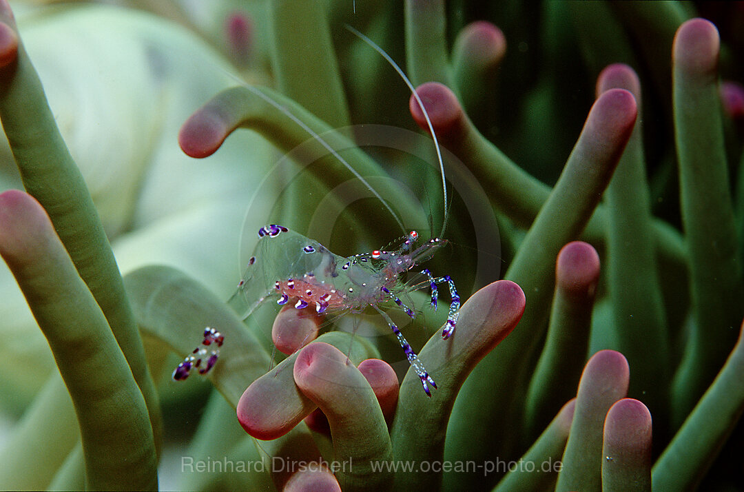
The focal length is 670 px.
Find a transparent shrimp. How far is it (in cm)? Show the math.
Location: (333, 273)
Edge pixels: (173, 374), (443, 229)
Size in the image = sqrt((443 - 173)**2 + (374 - 229)**2) = 306 px
Real size ~ 2.2 cm
Distance from the camera = focal length * real size / size in the image = 670 * 2.2 / 306 = 4.8 cm
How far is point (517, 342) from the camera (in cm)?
4.8
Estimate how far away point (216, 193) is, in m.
0.070
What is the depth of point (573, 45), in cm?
6.6
